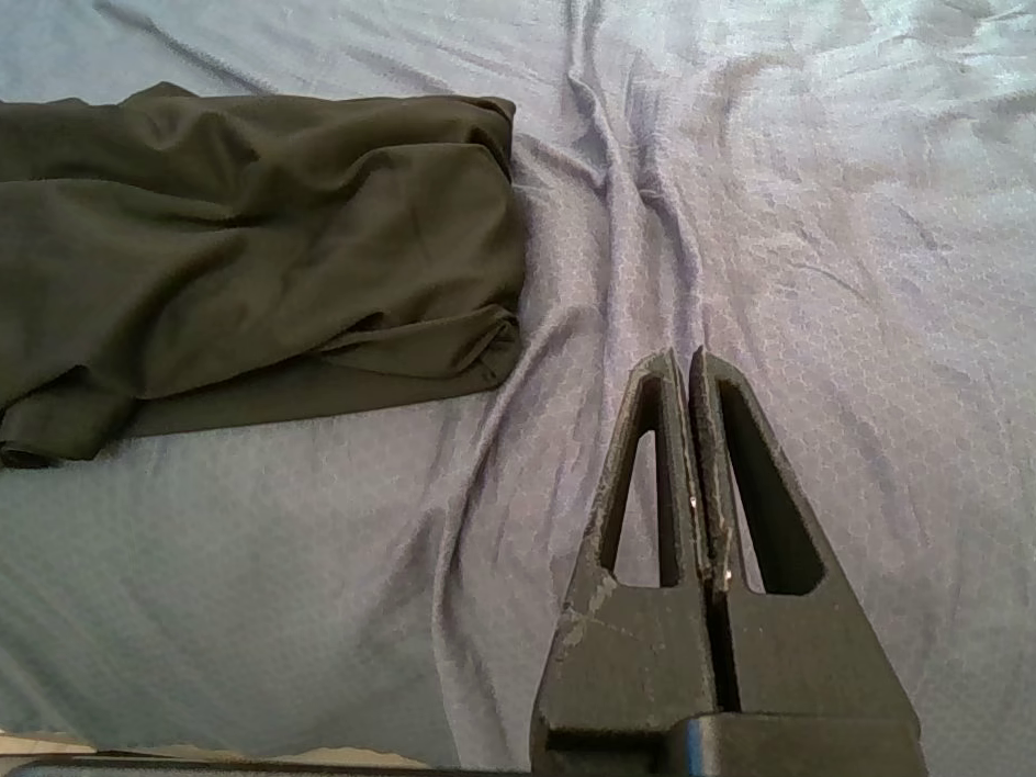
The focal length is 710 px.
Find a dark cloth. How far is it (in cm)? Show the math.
Pixel: (211, 261)
Edges: (199, 98), (228, 425)
Span in the image = √((228 - 199)² + (425 - 98)²) = 328 px
Actual span ≈ 15.4 cm
Depth = focal length × actual span / span in the image = 710 × 15.4 / 328 = 33.3 cm
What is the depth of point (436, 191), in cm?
32.0
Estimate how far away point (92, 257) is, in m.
0.305
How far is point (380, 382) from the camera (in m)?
0.313
